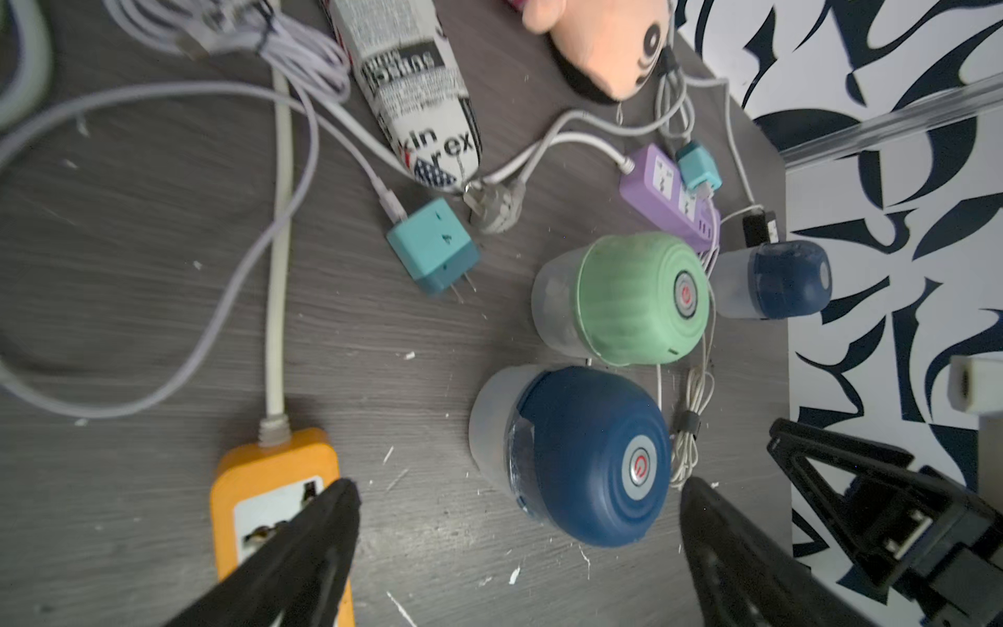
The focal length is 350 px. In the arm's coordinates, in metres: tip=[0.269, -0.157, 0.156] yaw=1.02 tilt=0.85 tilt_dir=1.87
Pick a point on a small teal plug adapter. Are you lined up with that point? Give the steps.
Small teal plug adapter: at (430, 240)
Spot straight below the gripper: (368, 418)
Gap right in the image ≈ 0.024 m
Gap up in the image ≈ 0.100 m
Image right, in the arm's axes = (cos(yaw), sin(yaw)) = (cos(1.02), sin(1.02)) = (0.523, 0.852)
Image up, in the arm's axes = (-sin(yaw), cos(yaw)) = (-0.852, 0.523)
Move = gap right · image right + gap up · image up = 0.024 · (0.523, 0.852) + 0.100 · (-0.852, 0.523) = (-0.073, 0.073) m
New position = tip + move = (0.269, -0.157) + (-0.073, 0.073) = (0.196, -0.084) m
Length of the move = √((-0.073)² + 0.073²) = 0.103 m
Lined up (within 0.02 m)? 0.103 ≥ 0.02, so no
